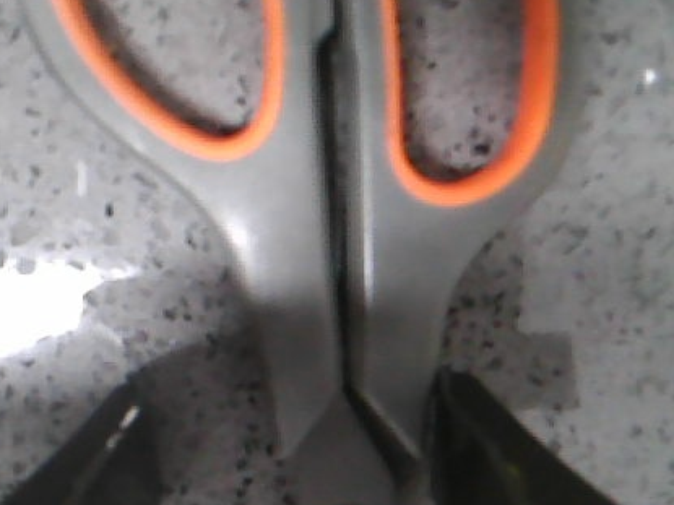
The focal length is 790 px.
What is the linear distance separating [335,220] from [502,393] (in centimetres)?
4.1

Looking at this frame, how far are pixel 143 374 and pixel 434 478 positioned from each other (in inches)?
1.79

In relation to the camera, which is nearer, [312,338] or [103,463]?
[103,463]

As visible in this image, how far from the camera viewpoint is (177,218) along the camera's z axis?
11.9 cm

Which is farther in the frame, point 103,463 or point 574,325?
point 574,325

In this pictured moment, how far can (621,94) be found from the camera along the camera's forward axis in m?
0.124

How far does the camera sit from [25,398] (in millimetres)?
120

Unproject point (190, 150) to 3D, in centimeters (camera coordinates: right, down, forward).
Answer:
(-2.0, -1.4, 10.5)

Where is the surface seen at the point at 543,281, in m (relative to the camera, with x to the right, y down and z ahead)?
(0.032, 0.004, 0.127)

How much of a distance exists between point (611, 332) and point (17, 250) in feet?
0.304

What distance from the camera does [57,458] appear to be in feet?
0.297

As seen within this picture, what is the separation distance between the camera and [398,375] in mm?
113

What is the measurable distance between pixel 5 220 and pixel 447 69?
0.069m

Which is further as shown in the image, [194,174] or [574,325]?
[574,325]

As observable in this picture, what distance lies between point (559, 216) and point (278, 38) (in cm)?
5.3

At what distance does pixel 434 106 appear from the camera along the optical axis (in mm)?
120

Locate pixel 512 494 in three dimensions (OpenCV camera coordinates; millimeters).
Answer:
(18, 25, 86)

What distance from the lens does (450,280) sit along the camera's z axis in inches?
4.45

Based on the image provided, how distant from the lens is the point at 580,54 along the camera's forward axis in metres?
0.114

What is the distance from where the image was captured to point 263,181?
10.6 centimetres

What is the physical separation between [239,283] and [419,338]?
0.026m
